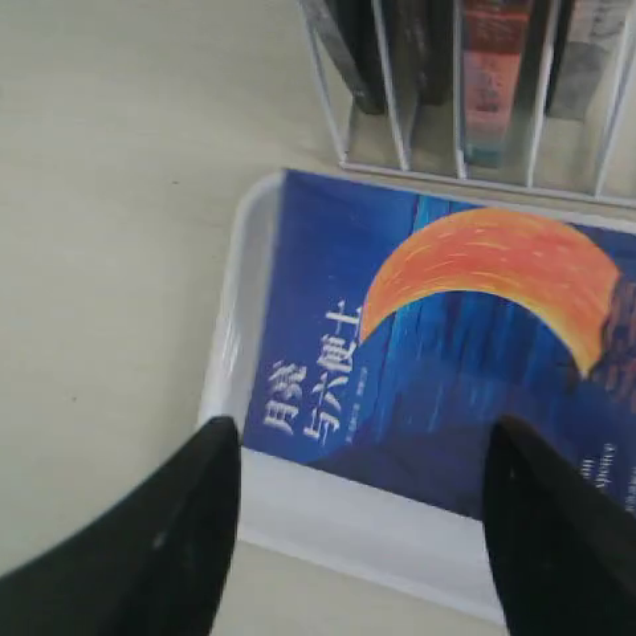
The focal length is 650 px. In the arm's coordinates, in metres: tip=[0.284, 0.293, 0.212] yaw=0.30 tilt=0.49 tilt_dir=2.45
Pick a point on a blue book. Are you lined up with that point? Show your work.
Blue book: at (477, 345)
Where the gripper would land: (476, 375)
Offset right in the image: about 0.000 m
Offset up in the image: about 0.015 m
Image right, in the arm's axes = (cos(yaw), sin(yaw)) = (cos(0.30), sin(0.30)) = (0.955, 0.296)
Image up, in the arm's axes = (-sin(yaw), cos(yaw)) = (-0.296, 0.955)
Move = offset right * image right + offset up * image up = 0.000 * (0.955, 0.296) + 0.015 * (-0.296, 0.955) = (-0.004, 0.014) m
Goal = tip + move = (0.284, 0.293) + (-0.004, 0.014) = (0.280, 0.307) m
Distance to move = sqrt((-0.004)^2 + 0.014^2) = 0.015 m
Lined up (within 0.02 m)? 0.015 < 0.02, so yes
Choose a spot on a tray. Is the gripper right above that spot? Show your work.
Tray: at (333, 524)
Where the gripper would land: (476, 375)
Offset right in the image: about -0.073 m
Offset up in the image: about -0.079 m
Image right, in the arm's axes = (cos(yaw), sin(yaw)) = (cos(0.30), sin(0.30)) = (0.955, 0.296)
Image up, in the arm's axes = (-sin(yaw), cos(yaw)) = (-0.296, 0.955)
Move = offset right * image right + offset up * image up = -0.073 * (0.955, 0.296) + (-0.079) * (-0.296, 0.955) = (-0.046, -0.097) m
Goal = tip + move = (0.284, 0.293) + (-0.046, -0.097) = (0.238, 0.196) m
Distance to move = sqrt((-0.046)^2 + (-0.097)^2) = 0.107 m
Lined up (within 0.02 m)? 0.107 >= 0.02, so no
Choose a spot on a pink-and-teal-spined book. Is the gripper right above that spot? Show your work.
Pink-and-teal-spined book: at (493, 68)
Where the gripper would land: (476, 375)
Offset right in the image: about 0.016 m
Offset up in the image: about 0.105 m
Image right, in the arm's axes = (cos(yaw), sin(yaw)) = (cos(0.30), sin(0.30)) = (0.955, 0.296)
Image up, in the arm's axes = (-sin(yaw), cos(yaw)) = (-0.296, 0.955)
Move = offset right * image right + offset up * image up = 0.016 * (0.955, 0.296) + 0.105 * (-0.296, 0.955) = (-0.016, 0.105) m
Goal = tip + move = (0.284, 0.293) + (-0.016, 0.105) = (0.268, 0.398) m
Distance to move = sqrt((-0.016)^2 + 0.105^2) = 0.106 m
Lined up (within 0.02 m)? 0.106 >= 0.02, so no
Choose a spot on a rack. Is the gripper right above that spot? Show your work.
Rack: at (504, 186)
Where the gripper would land: (476, 375)
Offset right in the image: about 0.012 m
Offset up in the image: about 0.095 m
Image right, in the arm's axes = (cos(yaw), sin(yaw)) = (cos(0.30), sin(0.30)) = (0.955, 0.296)
Image up, in the arm's axes = (-sin(yaw), cos(yaw)) = (-0.296, 0.955)
Move = offset right * image right + offset up * image up = 0.012 * (0.955, 0.296) + 0.095 * (-0.296, 0.955) = (-0.017, 0.094) m
Goal = tip + move = (0.284, 0.293) + (-0.017, 0.094) = (0.267, 0.387) m
Distance to move = sqrt((-0.017)^2 + 0.094^2) = 0.096 m
Lined up (within 0.02 m)? 0.096 >= 0.02, so no
